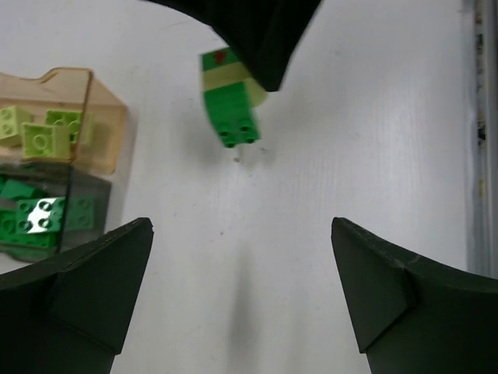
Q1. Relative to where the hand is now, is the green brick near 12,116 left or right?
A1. left

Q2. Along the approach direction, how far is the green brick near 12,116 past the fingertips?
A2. about 16.4 cm

